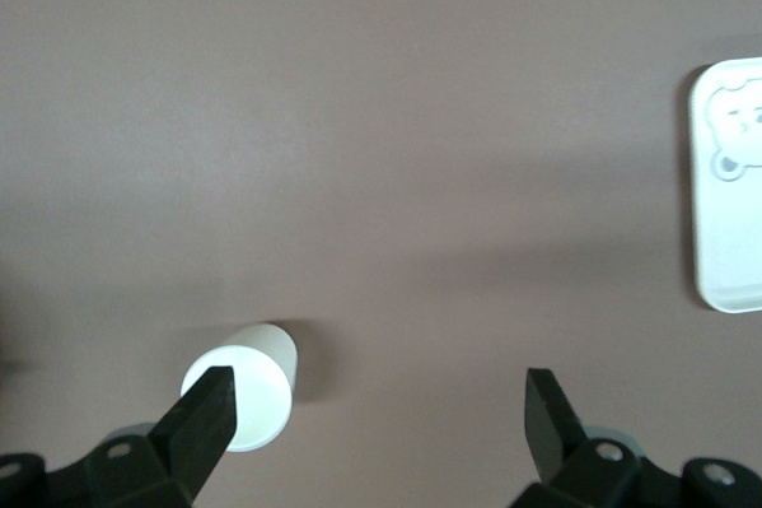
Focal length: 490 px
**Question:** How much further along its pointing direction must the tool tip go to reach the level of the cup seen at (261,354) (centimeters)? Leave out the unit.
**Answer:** 17.2

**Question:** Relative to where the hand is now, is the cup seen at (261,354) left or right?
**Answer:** left

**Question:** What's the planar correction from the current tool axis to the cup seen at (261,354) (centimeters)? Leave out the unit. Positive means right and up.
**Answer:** -9.4, -5.5

